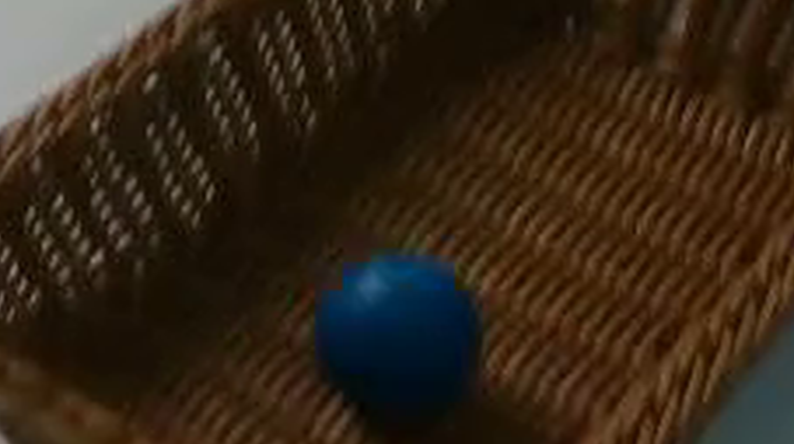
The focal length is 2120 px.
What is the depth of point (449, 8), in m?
0.683
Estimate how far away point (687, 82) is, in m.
0.662
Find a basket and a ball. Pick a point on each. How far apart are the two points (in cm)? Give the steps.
Basket: at (155, 36), depth ≈ 58.9 cm
Ball: at (397, 326), depth ≈ 53.8 cm
Difference in the image plane ≈ 10.2 cm
Depth difference = 58.9 − 53.8 = 5.1 cm
Distance = √(difference in the image plane² + depth difference²) = √(10.2² + 5.1²) = 11.4 cm
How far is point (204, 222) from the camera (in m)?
0.612
